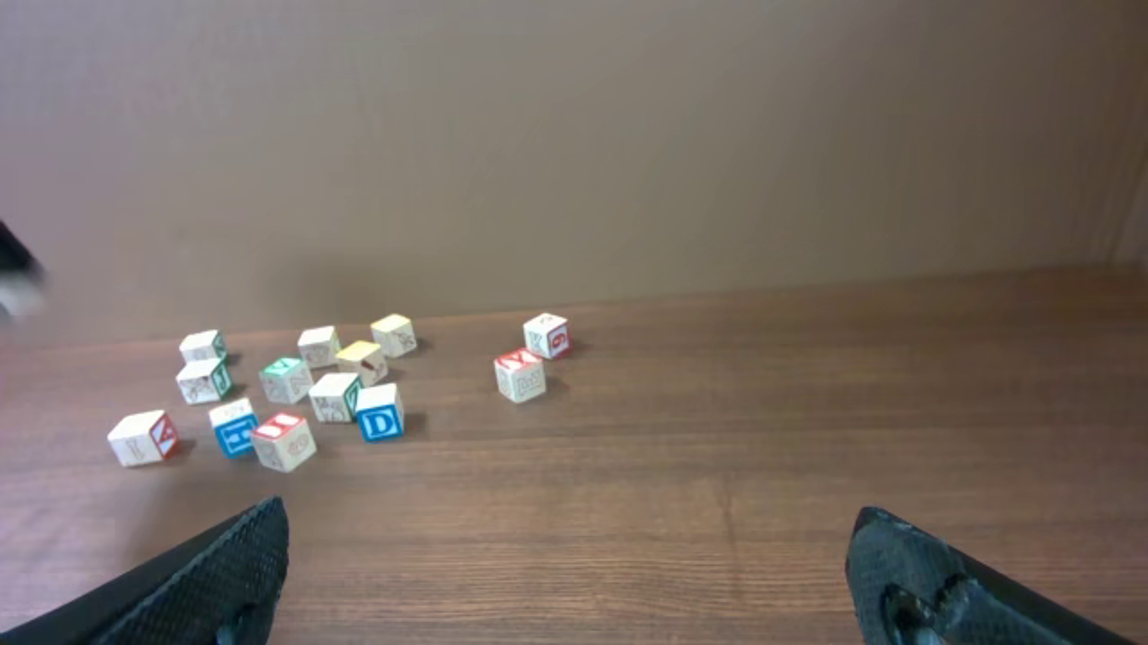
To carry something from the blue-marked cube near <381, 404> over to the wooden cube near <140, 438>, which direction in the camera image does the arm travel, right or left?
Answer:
left
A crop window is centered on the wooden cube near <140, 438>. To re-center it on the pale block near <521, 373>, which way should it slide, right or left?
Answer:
right
